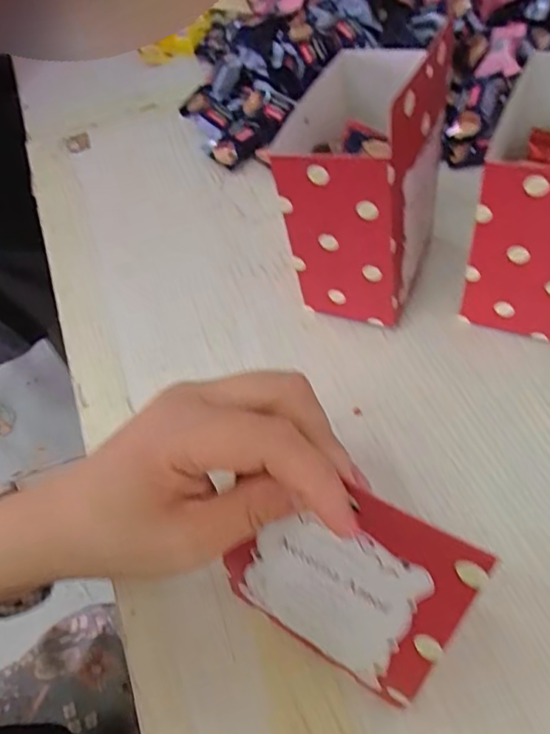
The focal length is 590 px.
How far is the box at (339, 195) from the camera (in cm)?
34.0
